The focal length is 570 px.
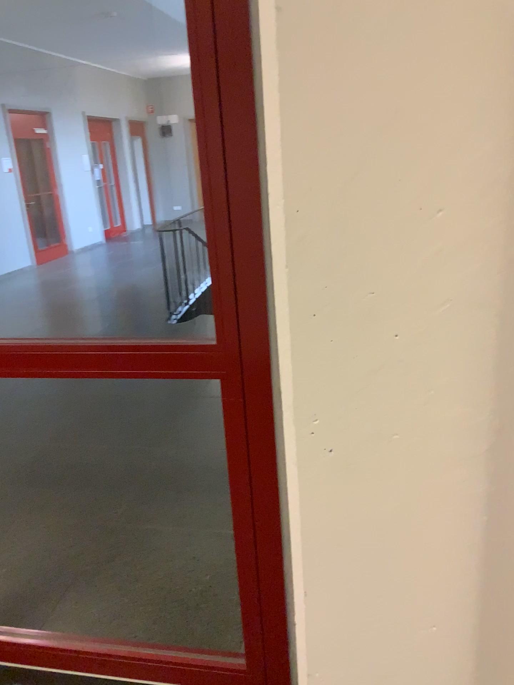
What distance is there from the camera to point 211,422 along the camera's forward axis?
11.4 feet

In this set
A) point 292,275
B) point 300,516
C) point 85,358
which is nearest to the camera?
point 292,275

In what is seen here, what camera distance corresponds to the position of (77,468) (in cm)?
300

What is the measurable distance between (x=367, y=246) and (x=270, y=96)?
0.19 meters

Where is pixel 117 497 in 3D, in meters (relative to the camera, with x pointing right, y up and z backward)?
(-0.66, -0.78, -2.72)

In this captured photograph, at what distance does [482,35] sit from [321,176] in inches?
7.7

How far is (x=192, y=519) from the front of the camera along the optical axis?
252 cm

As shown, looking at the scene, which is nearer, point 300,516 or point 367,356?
point 367,356

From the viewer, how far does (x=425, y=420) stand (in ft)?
2.18

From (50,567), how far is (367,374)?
81.6 inches

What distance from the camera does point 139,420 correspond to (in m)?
3.51

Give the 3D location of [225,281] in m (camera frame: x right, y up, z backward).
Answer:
(-0.07, 0.12, -1.30)

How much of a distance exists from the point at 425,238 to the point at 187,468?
254 centimetres

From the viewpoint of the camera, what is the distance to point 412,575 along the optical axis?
0.73m

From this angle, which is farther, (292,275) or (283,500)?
(283,500)

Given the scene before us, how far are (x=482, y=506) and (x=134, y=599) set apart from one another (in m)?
1.74

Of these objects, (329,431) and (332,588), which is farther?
(332,588)

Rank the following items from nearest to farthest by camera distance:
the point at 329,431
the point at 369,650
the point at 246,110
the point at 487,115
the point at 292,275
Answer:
the point at 487,115, the point at 292,275, the point at 329,431, the point at 369,650, the point at 246,110

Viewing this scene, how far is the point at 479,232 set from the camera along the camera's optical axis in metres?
0.59

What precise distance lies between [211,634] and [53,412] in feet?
7.22

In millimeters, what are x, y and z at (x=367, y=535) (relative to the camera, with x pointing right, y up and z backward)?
(141, -255, -724)

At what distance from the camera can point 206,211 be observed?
1.30m

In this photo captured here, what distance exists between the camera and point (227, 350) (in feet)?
4.44
